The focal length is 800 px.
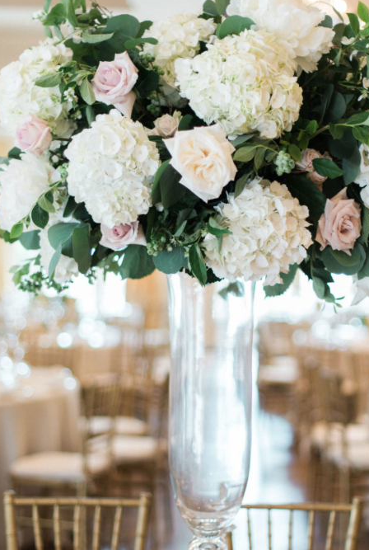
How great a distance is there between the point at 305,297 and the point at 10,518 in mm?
12303

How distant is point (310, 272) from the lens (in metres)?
1.66

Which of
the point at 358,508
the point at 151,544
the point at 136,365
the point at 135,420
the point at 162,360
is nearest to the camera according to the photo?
the point at 358,508

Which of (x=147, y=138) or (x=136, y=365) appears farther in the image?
(x=136, y=365)

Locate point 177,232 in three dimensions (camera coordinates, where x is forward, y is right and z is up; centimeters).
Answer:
(145, -1, 8)

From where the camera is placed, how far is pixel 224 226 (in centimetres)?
143

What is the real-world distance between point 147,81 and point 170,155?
16cm

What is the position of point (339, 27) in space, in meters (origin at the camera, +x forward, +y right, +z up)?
(1.59, 0.30, 0.48)

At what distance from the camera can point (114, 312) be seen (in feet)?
45.9

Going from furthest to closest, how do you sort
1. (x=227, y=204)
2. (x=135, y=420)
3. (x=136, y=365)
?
(x=136, y=365), (x=135, y=420), (x=227, y=204)

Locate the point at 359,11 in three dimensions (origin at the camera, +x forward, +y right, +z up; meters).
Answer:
(1.54, 0.33, 0.50)

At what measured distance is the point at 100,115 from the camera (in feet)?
4.66

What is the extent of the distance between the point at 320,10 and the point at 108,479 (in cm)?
386

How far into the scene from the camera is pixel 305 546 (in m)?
4.57

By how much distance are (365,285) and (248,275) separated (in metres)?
0.31

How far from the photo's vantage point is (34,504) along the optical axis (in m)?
2.28

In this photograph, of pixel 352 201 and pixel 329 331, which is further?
pixel 329 331

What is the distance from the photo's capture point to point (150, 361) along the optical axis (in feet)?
23.9

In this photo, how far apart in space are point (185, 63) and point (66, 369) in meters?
5.61

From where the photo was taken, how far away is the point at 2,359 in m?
5.10

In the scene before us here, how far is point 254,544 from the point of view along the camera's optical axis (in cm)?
463

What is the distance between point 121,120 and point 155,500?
443 cm

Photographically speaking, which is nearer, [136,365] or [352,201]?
[352,201]
